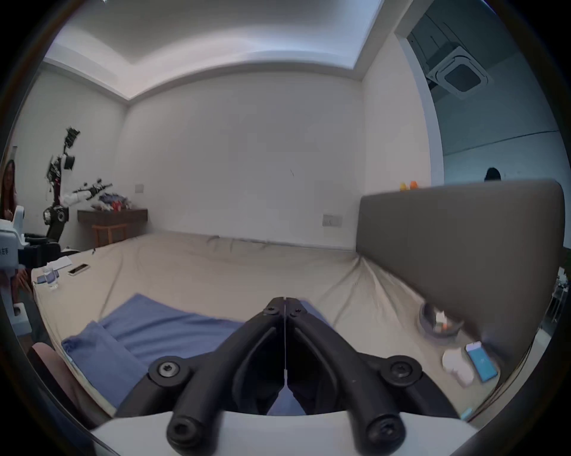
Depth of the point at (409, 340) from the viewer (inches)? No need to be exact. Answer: 13 in, roughly.
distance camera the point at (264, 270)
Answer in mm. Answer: It's 854 mm away.
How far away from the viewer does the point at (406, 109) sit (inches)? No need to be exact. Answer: Estimated at 28 in.
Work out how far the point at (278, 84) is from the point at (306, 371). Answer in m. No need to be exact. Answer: Around 2.00 m.
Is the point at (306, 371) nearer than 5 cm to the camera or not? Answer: no
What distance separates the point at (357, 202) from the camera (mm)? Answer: About 1414 mm from the camera.
